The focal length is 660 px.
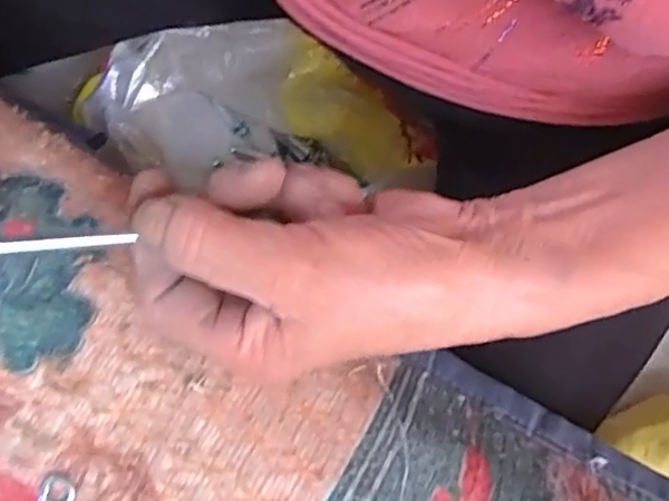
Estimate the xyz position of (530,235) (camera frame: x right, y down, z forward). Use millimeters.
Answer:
(63, -4, 221)

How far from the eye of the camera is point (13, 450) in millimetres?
246

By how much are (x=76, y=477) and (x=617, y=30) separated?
0.831ft

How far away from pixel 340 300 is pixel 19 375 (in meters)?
0.14

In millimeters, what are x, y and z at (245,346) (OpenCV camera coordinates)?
(-30, 32, 216)

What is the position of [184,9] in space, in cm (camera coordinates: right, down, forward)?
(-10.1, -15.9, 44.6)

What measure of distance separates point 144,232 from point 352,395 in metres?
0.11

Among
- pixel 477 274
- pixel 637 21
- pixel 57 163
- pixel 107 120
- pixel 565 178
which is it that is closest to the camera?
pixel 477 274

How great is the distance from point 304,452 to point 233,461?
0.088 ft

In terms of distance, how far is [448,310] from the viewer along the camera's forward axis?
8.22 inches

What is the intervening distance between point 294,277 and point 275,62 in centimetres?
42.8

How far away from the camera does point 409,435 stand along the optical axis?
257 millimetres

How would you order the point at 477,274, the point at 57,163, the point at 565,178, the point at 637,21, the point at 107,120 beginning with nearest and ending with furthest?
the point at 477,274 < the point at 637,21 < the point at 565,178 < the point at 57,163 < the point at 107,120

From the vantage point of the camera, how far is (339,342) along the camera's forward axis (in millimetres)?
210

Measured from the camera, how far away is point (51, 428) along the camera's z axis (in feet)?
0.81

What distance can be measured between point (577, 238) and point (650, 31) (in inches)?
2.92

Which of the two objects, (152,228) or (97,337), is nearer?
(152,228)

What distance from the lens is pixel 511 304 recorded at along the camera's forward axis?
0.698 feet

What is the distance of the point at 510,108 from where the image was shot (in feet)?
1.06

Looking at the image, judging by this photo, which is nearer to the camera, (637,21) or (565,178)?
(637,21)

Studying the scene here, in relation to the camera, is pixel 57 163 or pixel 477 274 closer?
pixel 477 274

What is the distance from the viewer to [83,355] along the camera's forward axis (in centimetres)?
24.9

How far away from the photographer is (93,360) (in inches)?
9.78
